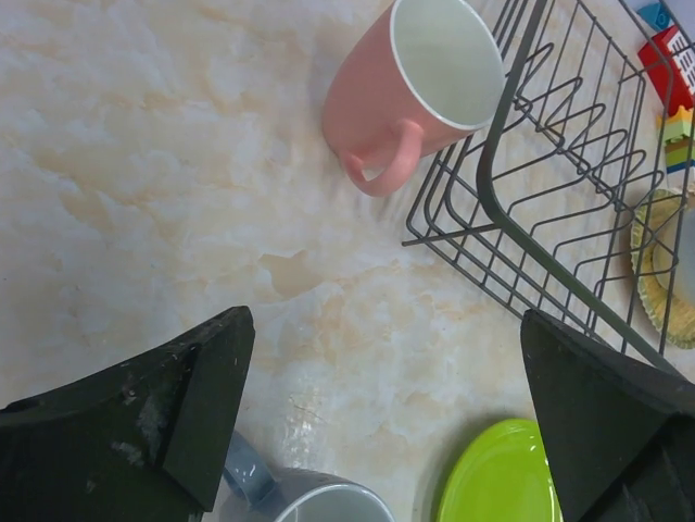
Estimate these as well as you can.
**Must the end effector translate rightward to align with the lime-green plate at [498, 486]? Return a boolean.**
true

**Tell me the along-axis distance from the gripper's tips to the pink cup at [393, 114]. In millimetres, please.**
138 mm

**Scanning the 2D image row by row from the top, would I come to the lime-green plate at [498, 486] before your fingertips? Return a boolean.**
false

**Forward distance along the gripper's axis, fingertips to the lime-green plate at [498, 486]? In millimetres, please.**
14 mm

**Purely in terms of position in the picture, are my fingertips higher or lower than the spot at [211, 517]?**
higher

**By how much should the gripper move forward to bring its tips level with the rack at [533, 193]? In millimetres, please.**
248 mm

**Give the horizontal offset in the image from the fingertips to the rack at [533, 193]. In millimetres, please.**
right: 139 mm

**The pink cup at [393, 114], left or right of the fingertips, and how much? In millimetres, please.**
right: 5 mm

